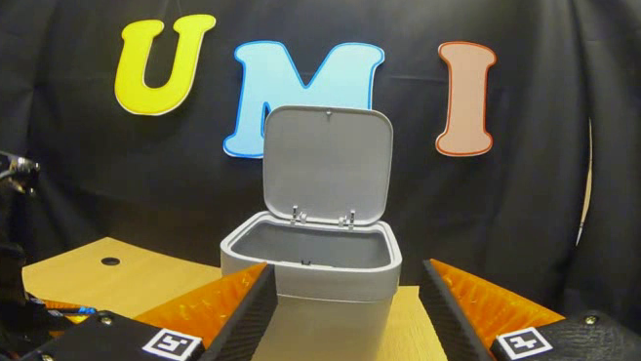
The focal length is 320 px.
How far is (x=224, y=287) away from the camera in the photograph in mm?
129

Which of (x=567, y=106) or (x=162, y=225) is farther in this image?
(x=162, y=225)

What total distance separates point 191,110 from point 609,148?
1022mm

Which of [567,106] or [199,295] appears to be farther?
[567,106]

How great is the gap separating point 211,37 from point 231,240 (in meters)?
0.588

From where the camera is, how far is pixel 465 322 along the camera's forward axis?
91 mm

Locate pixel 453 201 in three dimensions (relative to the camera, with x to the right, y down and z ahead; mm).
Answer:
(317, 66, 701)

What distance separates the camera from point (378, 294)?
28.9cm

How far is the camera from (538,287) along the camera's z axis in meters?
0.686

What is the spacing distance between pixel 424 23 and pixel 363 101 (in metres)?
0.272

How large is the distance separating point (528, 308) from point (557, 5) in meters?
0.933

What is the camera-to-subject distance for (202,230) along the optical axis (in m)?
0.761

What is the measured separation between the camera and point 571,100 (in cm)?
56.9

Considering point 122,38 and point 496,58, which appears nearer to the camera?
point 496,58

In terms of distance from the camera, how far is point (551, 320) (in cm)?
7.7

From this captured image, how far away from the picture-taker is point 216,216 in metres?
0.746

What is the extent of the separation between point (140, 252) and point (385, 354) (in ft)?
2.177

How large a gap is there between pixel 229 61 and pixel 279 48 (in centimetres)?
12.9

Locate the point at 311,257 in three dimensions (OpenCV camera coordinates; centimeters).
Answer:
(-1.6, 14.3, 49.4)

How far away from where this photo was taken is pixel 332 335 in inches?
12.19

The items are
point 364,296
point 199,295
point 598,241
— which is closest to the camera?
point 199,295

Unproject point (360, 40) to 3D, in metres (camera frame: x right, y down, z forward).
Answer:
(0.087, -0.357, 0.630)

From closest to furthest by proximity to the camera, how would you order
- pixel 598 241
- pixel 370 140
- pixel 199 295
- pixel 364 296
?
1. pixel 199 295
2. pixel 364 296
3. pixel 370 140
4. pixel 598 241
